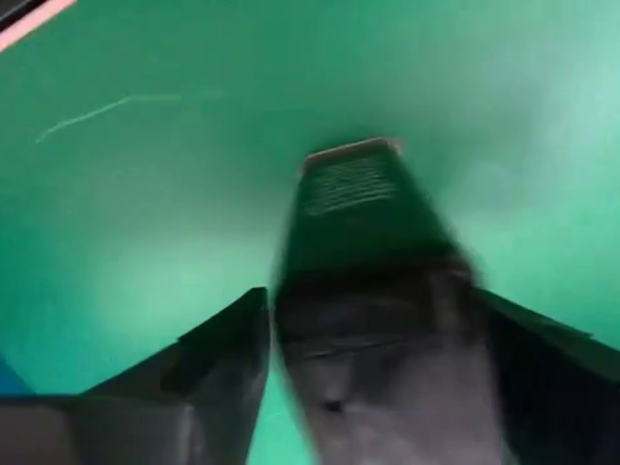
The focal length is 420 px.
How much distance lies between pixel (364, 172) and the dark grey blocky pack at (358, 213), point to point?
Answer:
2.8 cm
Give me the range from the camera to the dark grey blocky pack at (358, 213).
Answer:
7.6 cm
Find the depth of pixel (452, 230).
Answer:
14.0 cm
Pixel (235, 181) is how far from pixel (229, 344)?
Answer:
7.1 cm
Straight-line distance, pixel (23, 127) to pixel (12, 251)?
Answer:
4.6 cm
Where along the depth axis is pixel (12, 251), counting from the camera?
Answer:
14.9 cm
